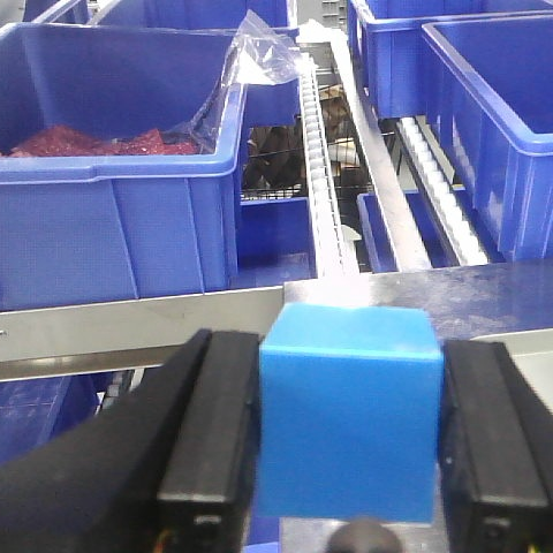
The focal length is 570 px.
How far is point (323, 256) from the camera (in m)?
0.620
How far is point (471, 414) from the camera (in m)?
0.093
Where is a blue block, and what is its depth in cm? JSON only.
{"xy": [351, 377], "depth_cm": 10.4}
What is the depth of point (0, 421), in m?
1.057
